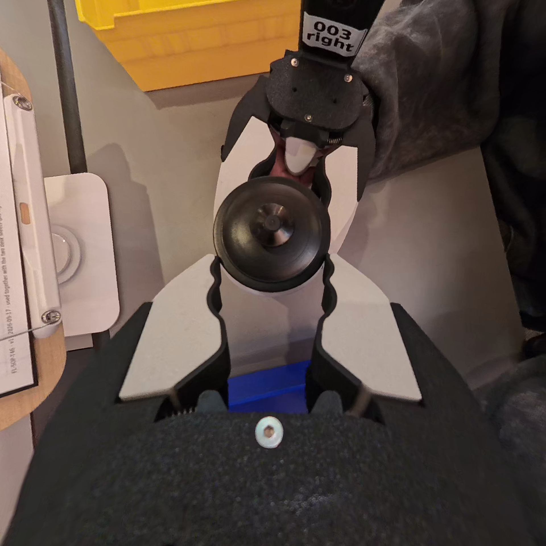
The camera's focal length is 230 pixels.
Question: When you look at this photo, can you tell me which of the two, the black lid located at (x=271, y=233) or the yellow bin located at (x=189, y=38), is positioned farther away from the camera that took it?
Options: the black lid | the yellow bin
Answer: the yellow bin

Question: When you look at this photo, can you tell me which of the two, the point at (x=340, y=114) or the point at (x=541, y=144), is positioned farther away from the camera that took it?
Options: the point at (x=541, y=144) | the point at (x=340, y=114)
Answer: the point at (x=541, y=144)

Question: When you look at this photo, can you tell me which of the two, the point at (x=538, y=490) or the point at (x=131, y=413), is positioned farther away from the camera that took it?
Options: the point at (x=131, y=413) | the point at (x=538, y=490)
Answer: the point at (x=538, y=490)

